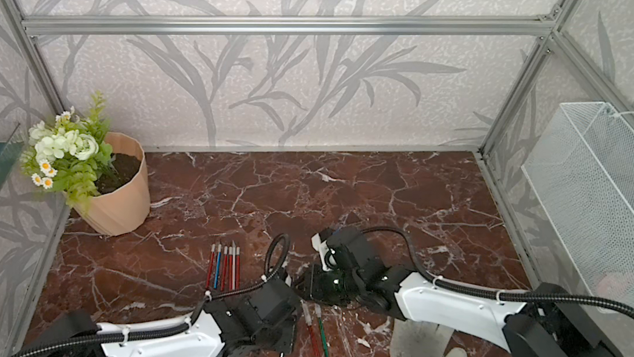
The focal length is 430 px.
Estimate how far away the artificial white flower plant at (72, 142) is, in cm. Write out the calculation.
Actual size ~ 16.6 cm
Edge pixels: (33, 125), (111, 158)
Size in the image = sqrt((111 - 33)**2 + (158 - 125)**2) = 85 px
Distance from the camera = focal length * actual size / size in the image = 430 * 16.6 / 85 = 84.0 cm
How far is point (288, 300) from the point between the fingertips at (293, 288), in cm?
22.1
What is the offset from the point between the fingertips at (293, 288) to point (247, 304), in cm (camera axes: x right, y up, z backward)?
-8.5, 2.4, 21.2
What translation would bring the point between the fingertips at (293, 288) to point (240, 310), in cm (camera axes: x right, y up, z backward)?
-9.6, 1.4, 21.1
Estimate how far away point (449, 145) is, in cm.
126.7
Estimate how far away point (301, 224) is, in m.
1.076
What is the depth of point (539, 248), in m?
1.062
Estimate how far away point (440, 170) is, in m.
1.191
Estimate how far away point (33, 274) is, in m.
1.039
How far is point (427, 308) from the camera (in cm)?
59.6
